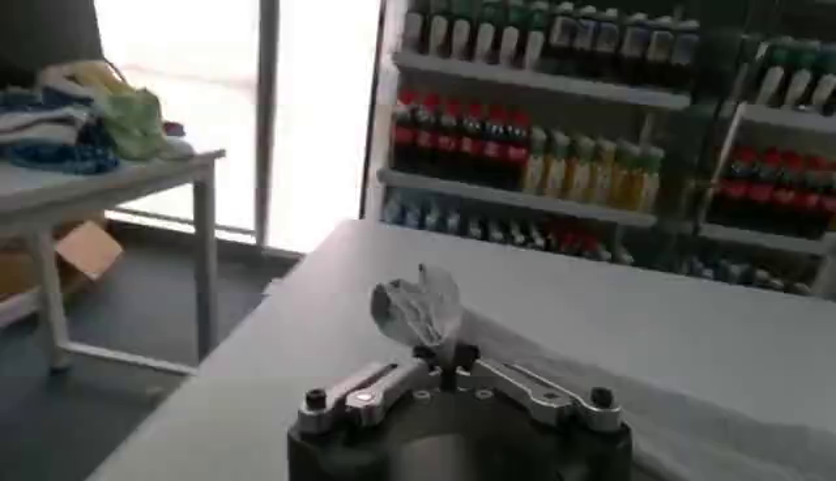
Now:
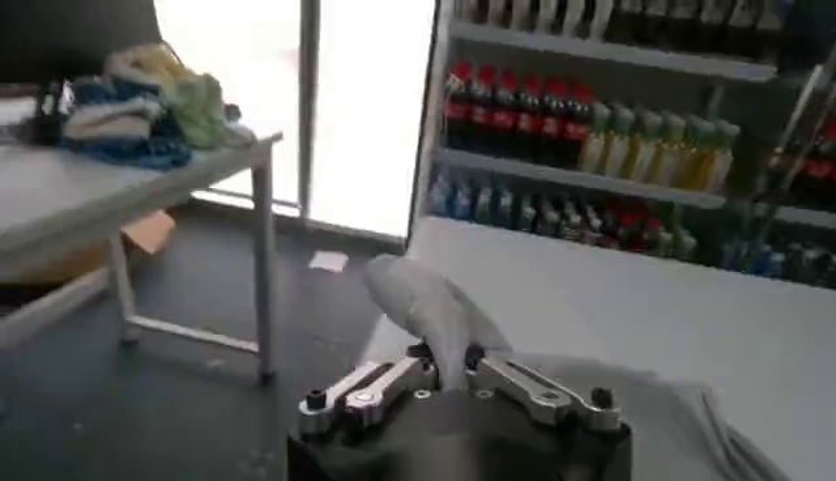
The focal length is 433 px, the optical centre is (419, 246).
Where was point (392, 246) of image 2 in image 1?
hidden
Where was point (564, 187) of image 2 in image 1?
[508, 208]
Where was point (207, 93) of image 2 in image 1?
[143, 107]
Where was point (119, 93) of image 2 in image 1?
[46, 102]
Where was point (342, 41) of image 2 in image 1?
[299, 71]
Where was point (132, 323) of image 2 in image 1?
[64, 349]
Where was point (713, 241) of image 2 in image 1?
[647, 258]
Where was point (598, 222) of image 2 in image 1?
[542, 241]
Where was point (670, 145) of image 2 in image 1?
[603, 168]
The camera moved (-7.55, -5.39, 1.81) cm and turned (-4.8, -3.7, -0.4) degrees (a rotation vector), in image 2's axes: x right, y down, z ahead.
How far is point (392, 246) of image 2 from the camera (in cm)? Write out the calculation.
Same point in image 1: hidden, so can't triangulate
Depth ≈ 223.5 cm
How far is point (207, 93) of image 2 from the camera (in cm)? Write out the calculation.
Same point in image 1: (143, 107)
Lens distortion: small
Without the rotation = (143, 107) rotated by (4.8, 3.7, 0.4) degrees = (174, 70)
Parallax in x = 174 - 207 = -33 px
Pixels from centre = 174 - 419 = -245 px
Depth = (focal length · move right - pixels from centre · move ahead) / parallax = (433 · (-7.55) - (-245) · 1.81) / (-33) = (-3269.15 - (-443.45)) / (-33) = -2825.7 / (-33) = 85.6 cm
